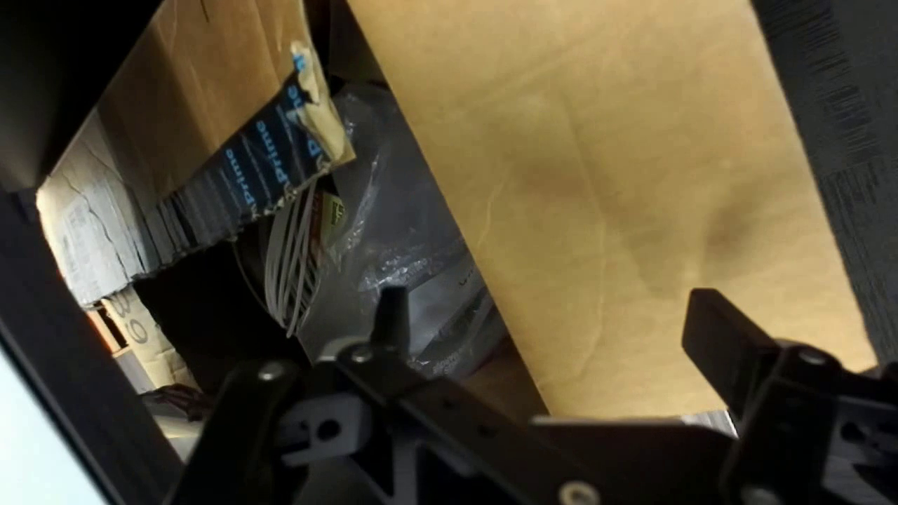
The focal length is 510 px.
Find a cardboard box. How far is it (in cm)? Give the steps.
Position in the image: (597, 111)
Edges: (464, 235), (791, 119)
Size in the image = sqrt((791 - 464)^2 + (235 - 119)^2) = 347 px
Physical size ≈ 11.0 cm
Distance from the camera = focal length * physical size / size in the image = 510 * 11.0 / 347 = 16.2 cm
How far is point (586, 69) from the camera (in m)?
0.161
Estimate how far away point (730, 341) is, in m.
0.135
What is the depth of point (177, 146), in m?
0.272
